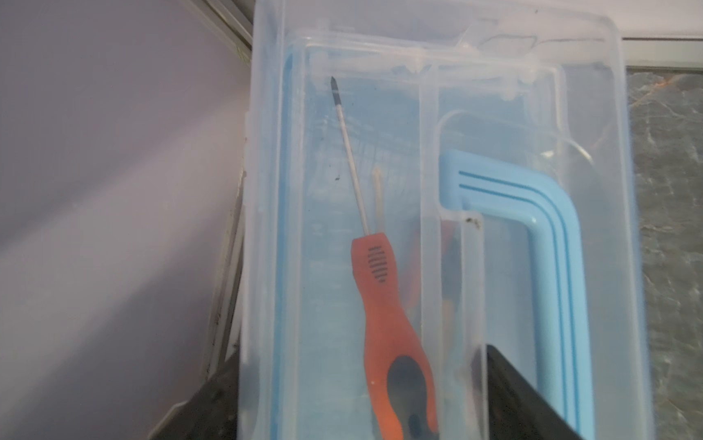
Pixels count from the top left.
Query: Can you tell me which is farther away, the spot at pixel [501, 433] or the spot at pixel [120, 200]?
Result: spot at pixel [120, 200]
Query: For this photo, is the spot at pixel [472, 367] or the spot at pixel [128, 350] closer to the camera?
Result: spot at pixel [472, 367]
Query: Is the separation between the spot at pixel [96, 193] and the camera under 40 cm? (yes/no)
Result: yes
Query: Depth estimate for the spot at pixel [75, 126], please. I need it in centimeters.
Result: 18.6
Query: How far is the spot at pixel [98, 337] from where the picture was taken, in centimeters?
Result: 22.4
